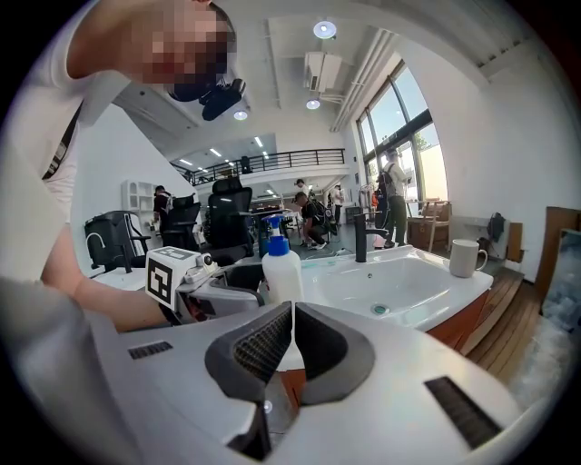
direct distance the basin near (398, 290)–the spot at pixel (329, 138) = 7.36 m
3D distance between the black tap near (361, 235) and the spot at pixel (192, 128) = 8.86 m
